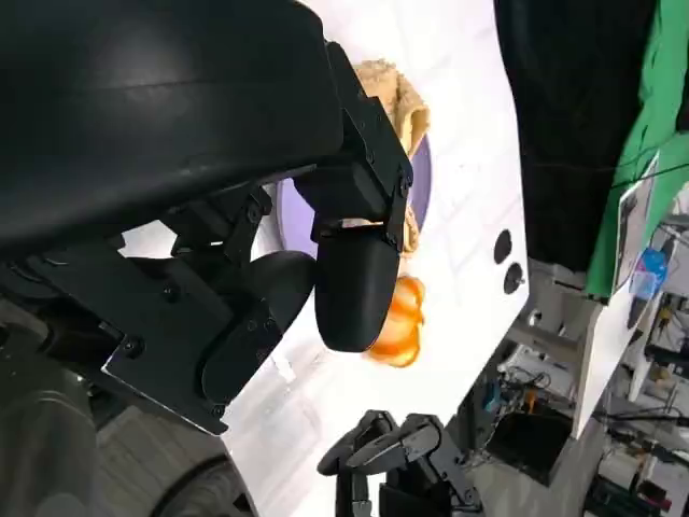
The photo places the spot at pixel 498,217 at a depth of 65.3 centimeters.
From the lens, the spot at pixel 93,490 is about 41.9 centimeters away.
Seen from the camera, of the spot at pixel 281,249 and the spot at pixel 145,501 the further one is the spot at pixel 145,501.
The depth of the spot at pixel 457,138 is 52.1 centimeters.
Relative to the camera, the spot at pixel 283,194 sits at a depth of 34.4 centimeters.
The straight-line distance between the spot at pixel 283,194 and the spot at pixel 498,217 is 41.9 centimeters.
